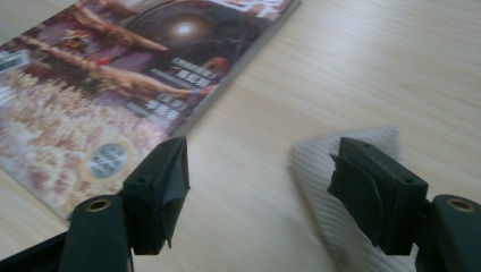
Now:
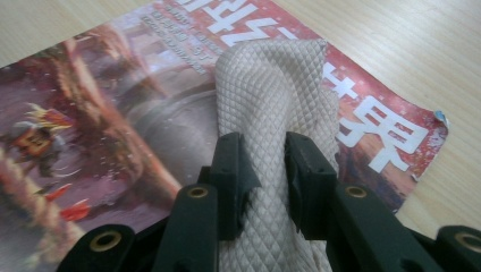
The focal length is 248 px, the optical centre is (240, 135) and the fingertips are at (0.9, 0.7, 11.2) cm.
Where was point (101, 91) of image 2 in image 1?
[101, 18]
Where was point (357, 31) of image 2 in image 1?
out of view
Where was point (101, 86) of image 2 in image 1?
[101, 17]
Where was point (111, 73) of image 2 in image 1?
[104, 10]
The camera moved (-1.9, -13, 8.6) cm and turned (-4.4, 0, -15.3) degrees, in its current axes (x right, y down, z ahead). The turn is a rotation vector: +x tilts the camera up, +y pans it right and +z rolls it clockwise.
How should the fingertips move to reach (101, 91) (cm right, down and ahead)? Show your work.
In image 1: (101, 18)
Lens distortion: small
With the camera's turn undone = (101, 18) rotated by (4.4, 0, 15.3) degrees = (135, -41)
Parallax in y = -41 − 91 = -132 px
Pixels from centre = -41 − 135 = -176 px
Depth = (focal length × move down − pixels from centre × move ahead) / parallax = (248 × (-13) − (-176) × 8.6) / (-132) = (-3224 − (-1513.6)) / (-132) = -1710.4 / (-132) = 13.0 cm
Right of the camera = (x − centre x) × depth / focal length = (101 − 240) × 13.0 / 248 = -7.3 cm
Down from the camera = (y − centre y) × depth / focal length = (91 − 135) × 13.0 / 248 = -2.3 cm
Offset = (right, down, depth) − fingertips = (-7.3, -2.3, 13.0) − (0.9, 0.7, 11.2) = (-8.2, -3.0, 1.8) cm
Would the fingertips close on that exact spot? no
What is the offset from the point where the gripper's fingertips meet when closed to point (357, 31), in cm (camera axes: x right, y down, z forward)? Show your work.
In image 1: out of view, so can't triangulate
Depth by eye ≈ 18.1 cm
Right of the camera ≈ 8.7 cm
Down from the camera ≈ -7.7 cm
Offset = (right, down, depth) − fingertips = (8.7, -7.7, 18.1) − (0.9, 0.7, 11.2) = (7.8, -8.4, 6.9) cm
Would the fingertips close on that exact spot? no
